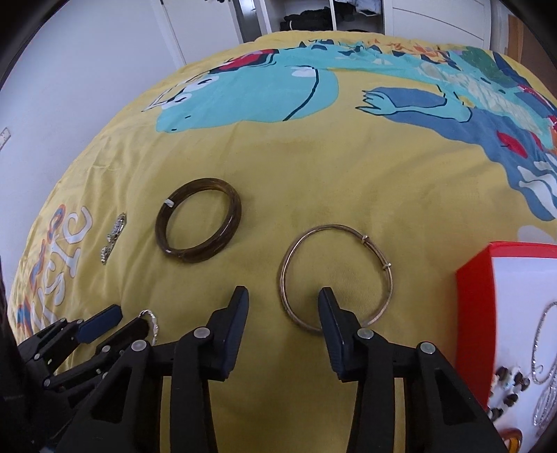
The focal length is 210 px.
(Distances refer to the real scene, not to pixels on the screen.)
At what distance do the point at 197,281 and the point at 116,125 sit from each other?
58.7 centimetres

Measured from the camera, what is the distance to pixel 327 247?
131mm

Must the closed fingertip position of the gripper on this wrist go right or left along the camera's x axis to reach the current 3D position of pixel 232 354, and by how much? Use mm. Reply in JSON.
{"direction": "left", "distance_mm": 20}

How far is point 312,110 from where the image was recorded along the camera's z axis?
20.8 centimetres

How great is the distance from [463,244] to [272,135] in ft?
0.616

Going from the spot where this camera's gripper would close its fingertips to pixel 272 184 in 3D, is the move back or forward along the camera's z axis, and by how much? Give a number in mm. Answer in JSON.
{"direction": "forward", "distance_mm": 32}

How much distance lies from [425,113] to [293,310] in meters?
0.256

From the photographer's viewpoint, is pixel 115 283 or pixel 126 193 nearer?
pixel 115 283

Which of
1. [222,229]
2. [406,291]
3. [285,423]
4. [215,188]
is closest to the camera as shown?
[285,423]

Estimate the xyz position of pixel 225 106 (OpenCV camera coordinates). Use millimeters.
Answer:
(-82, -184, 253)

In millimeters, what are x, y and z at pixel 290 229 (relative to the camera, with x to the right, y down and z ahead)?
(5, -6, 141)

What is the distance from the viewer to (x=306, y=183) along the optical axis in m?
0.156

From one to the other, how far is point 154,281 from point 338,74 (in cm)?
36.9

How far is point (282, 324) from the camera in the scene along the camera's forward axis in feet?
0.372

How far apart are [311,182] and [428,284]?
10.8 centimetres

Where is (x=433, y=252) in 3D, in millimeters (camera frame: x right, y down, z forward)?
(95, 9, 112)

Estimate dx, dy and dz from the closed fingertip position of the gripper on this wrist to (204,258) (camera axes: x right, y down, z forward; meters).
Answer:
(-0.056, -0.023, 0.011)

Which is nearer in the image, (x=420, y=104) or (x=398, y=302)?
(x=398, y=302)

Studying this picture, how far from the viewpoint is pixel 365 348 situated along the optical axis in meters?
0.065

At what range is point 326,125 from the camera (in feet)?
0.620

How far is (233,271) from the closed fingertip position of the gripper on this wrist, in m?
0.036

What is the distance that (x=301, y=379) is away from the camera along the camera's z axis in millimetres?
97

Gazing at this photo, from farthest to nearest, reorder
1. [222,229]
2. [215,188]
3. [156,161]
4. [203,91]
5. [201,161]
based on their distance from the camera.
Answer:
1. [203,91]
2. [156,161]
3. [201,161]
4. [215,188]
5. [222,229]

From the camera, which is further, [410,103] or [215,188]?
[410,103]

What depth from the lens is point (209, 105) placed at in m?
0.271

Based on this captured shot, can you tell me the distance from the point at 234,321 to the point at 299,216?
84 millimetres

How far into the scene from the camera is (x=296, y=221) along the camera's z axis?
5.64 inches
